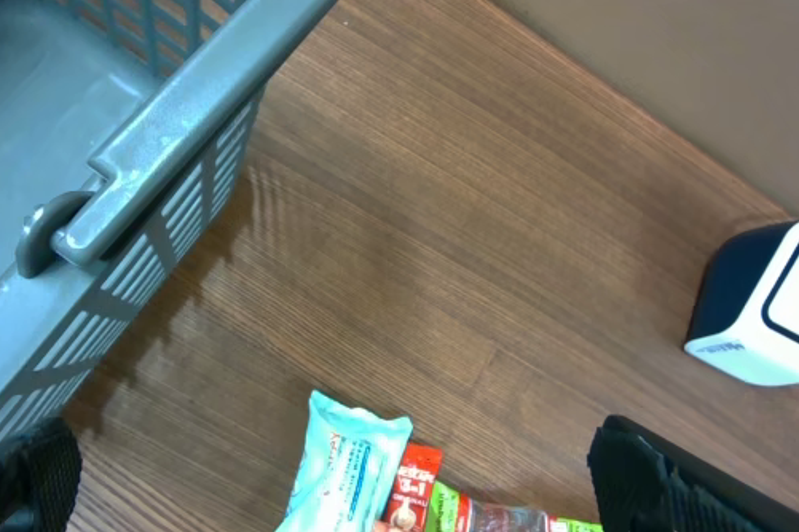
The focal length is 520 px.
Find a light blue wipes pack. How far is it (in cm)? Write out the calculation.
Location: (356, 443)
Edge pixels: (298, 471), (387, 497)
Span in the image = sqrt((387 - 298)**2 + (497 - 471)**2) = 93 px
True span ~ 6.6 cm
Depth = focal length * true span / span in the image = 520 * 6.6 / 93 = 36.9 cm
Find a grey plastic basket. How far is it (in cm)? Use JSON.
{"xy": [2, 112], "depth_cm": 36.3}
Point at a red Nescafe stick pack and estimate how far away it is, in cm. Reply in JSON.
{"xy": [423, 457], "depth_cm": 38.5}
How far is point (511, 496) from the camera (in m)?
0.396
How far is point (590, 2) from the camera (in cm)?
43.9
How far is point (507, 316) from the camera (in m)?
0.425
